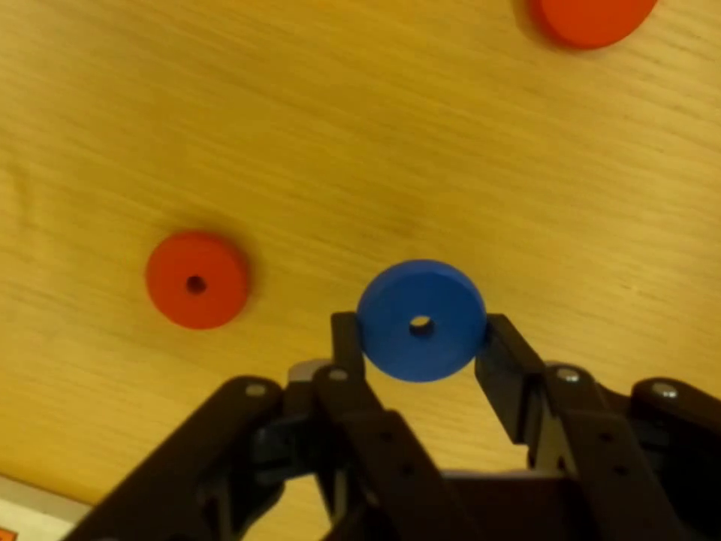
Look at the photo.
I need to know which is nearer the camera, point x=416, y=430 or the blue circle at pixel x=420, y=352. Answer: the blue circle at pixel x=420, y=352
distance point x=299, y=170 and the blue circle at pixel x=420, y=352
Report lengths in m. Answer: 0.074 meters
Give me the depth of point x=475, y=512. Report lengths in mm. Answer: 88 millimeters
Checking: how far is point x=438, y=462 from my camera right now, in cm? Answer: 23.5 centimeters
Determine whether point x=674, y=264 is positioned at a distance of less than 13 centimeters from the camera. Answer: no
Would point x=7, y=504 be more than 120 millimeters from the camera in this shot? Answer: yes
